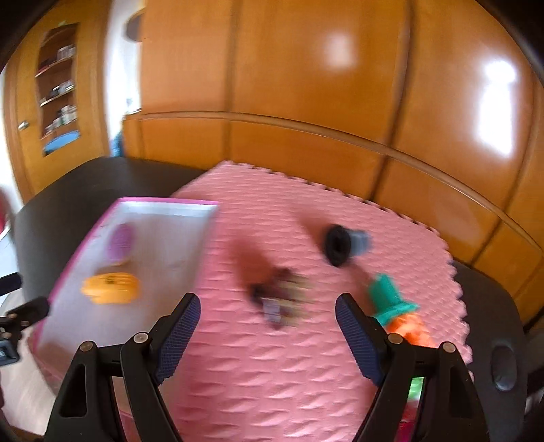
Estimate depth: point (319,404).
14.8 cm.

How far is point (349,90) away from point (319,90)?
6.2 cm.

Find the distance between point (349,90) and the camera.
31.6 cm.

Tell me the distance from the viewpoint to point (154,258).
25.4 cm.

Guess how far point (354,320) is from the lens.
8.4 cm.

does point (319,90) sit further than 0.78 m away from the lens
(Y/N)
N.

